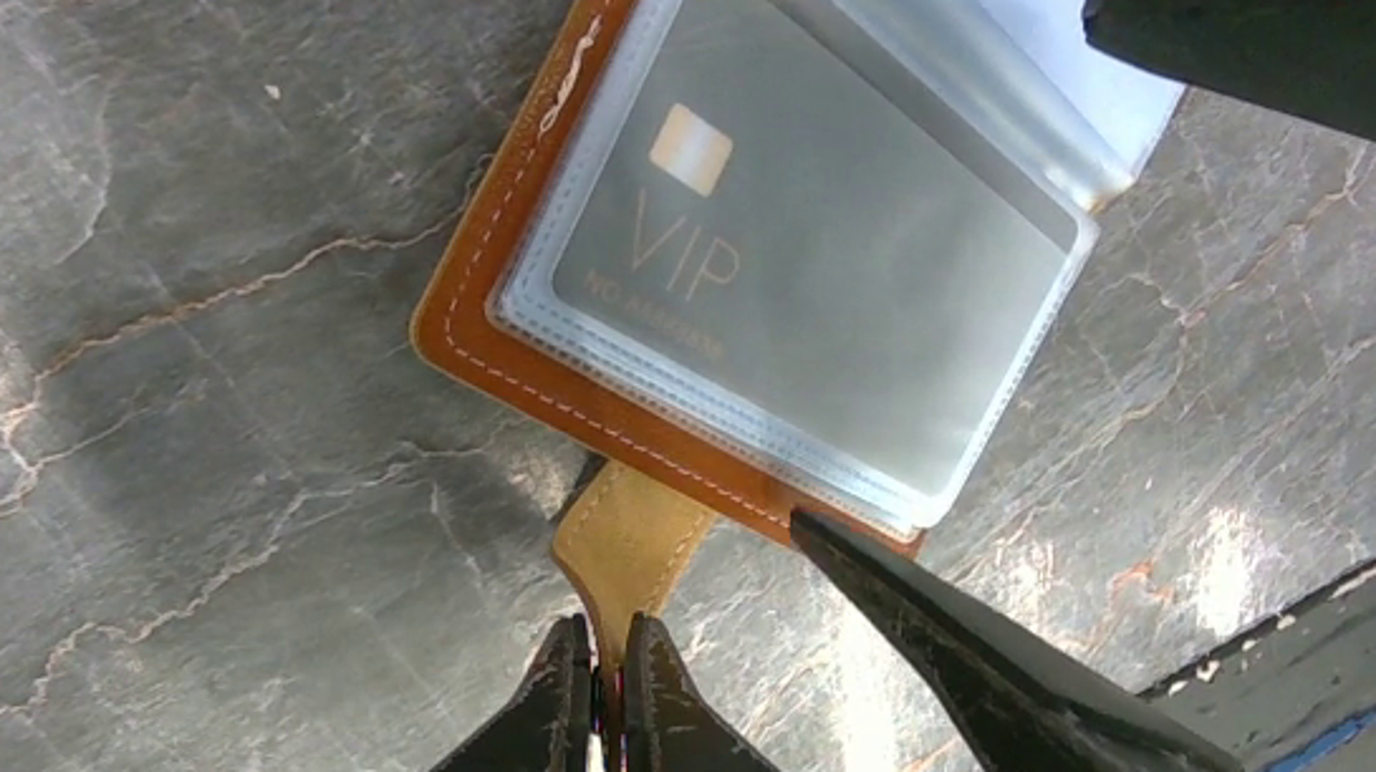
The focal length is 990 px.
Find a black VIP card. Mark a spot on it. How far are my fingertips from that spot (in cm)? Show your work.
Where the fingertips would meet: at (610, 646), depth ≈ 14.9 cm
Black VIP card: at (801, 233), depth ≈ 14.7 cm
Ahead = object depth - fingertip depth = 14.7 - 14.9 = -0.2 cm
Right of the fingertips ≈ 2.8 cm
Down from the fingertips ≈ -6.1 cm
Total distance = sqrt(ahead^2 + right^2 + down^2) = sqrt((-0.2)^2 + 2.8^2 + (-6.1)^2) = 6.7 cm
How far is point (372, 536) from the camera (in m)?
0.146
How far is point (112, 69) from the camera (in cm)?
11.1
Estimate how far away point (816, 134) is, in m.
0.143
